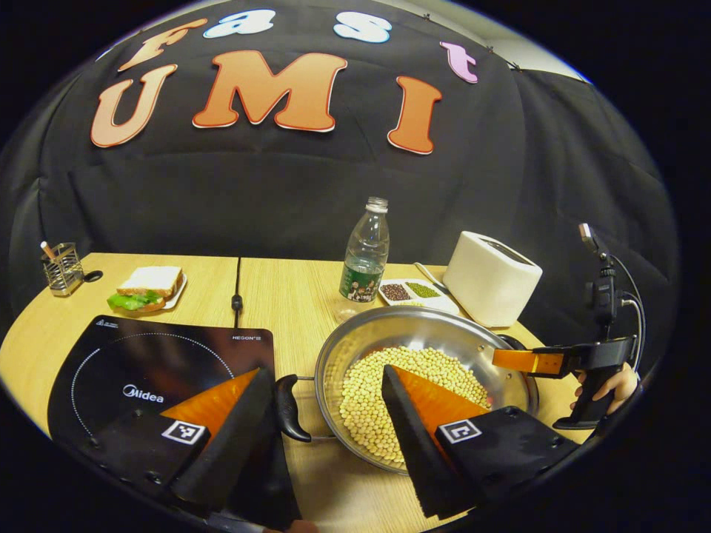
measured distance pixel <301, 205> to pixel <129, 280> (cm) ... 45.5
measured distance pixel <366, 166> to pixel <209, 265> (cm) ... 48.8
measured distance pixel <349, 279> to pixel <212, 304> (cm) ... 23.1
farther from lens, pixel <366, 166> or pixel <349, 279> ... pixel <366, 166>
pixel <321, 141> z-depth (cm) ... 52.0
